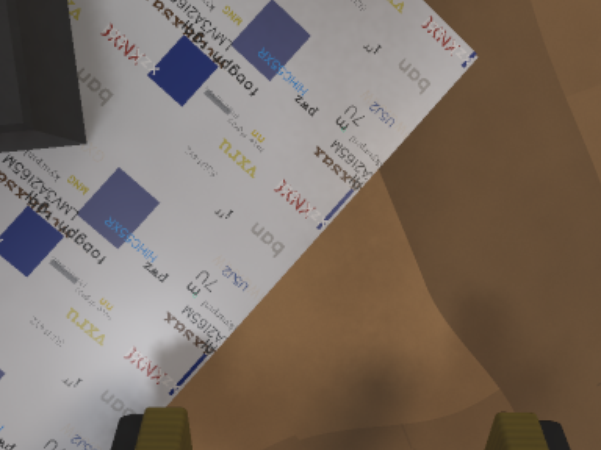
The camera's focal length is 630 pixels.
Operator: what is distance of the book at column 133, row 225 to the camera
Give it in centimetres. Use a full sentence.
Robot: From the lens, the book at column 133, row 225 is about 16.3 cm away.
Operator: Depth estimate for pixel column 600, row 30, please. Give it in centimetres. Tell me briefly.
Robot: The depth of pixel column 600, row 30 is 19.5 cm.
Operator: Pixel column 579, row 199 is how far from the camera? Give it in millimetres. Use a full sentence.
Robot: Looking through the camera, pixel column 579, row 199 is about 198 mm away.
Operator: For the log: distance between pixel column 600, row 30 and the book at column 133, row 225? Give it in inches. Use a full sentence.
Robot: The segment joining pixel column 600, row 30 and the book at column 133, row 225 has a length of 6.0 in.
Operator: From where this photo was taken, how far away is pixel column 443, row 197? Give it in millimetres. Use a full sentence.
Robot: Relative to the camera, pixel column 443, row 197 sits at a depth of 194 mm.
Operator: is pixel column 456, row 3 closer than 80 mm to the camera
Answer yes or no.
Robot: No.
